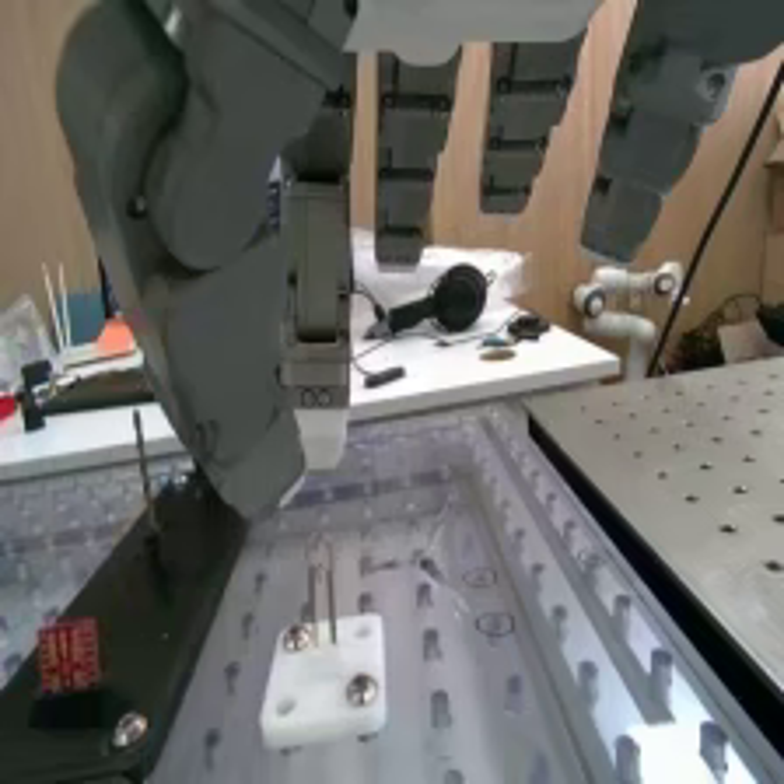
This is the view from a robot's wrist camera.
Input: Is the white block seen at column 323, row 701 broader than 1.9cm?
Output: yes
Input: Keeping the white block seen at column 323, row 701 where it is, which way must the headphones seen at column 460, row 299 be moved to reach it, right or left?
Output: left
Input: To end up at the headphones seen at column 460, row 299, does the white block seen at column 323, row 701 have to move farther from the camera or closer to it?
Output: farther
Input: To drag the white block seen at column 323, row 701 across to the headphones seen at column 460, row 299, does it go up or down in the image?
Output: up
